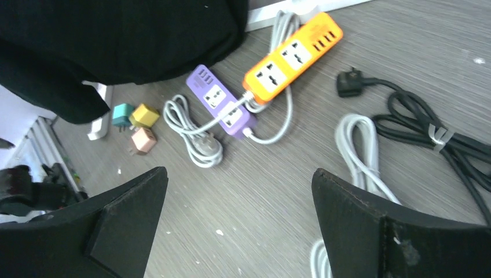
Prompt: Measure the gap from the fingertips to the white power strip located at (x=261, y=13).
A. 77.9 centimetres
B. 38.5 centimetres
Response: B

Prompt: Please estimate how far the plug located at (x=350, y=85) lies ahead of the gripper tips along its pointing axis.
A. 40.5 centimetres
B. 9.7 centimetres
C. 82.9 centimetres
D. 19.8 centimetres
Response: D

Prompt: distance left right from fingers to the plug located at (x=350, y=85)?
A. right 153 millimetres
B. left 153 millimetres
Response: A

